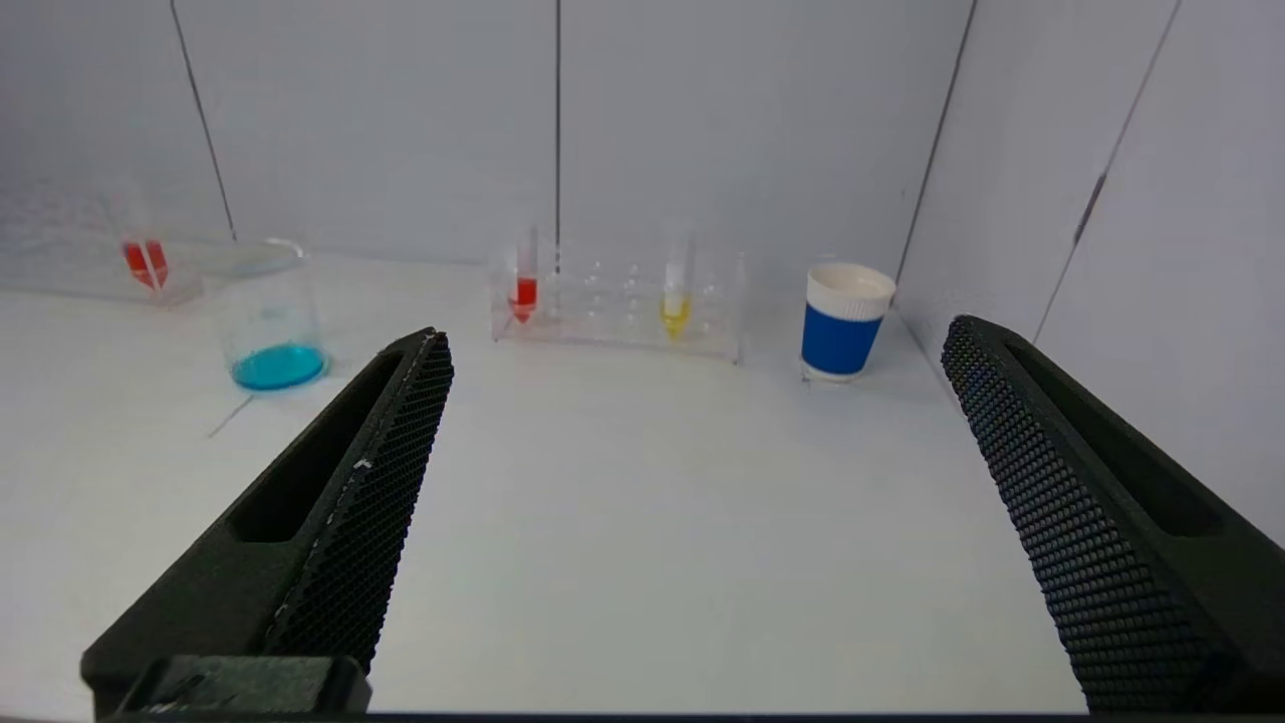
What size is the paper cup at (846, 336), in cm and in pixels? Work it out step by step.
Real size ~ 10.9 cm
Endpoints: (842, 381), (853, 265)
Size in pixels = sqrt((853 - 842)**2 + (381 - 265)**2) = 117 px
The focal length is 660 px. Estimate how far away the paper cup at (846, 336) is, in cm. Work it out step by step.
Distance from the camera = focal length * real size / size in pixels = 660 * 10.9 / 117 = 61.5 cm
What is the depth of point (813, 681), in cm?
34.2
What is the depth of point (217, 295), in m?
0.480
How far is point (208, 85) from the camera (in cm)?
70.0
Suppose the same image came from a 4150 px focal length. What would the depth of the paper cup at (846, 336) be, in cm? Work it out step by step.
Distance from the camera = focal length * real size / size in pixels = 4150 * 10.9 / 117 = 386.6 cm
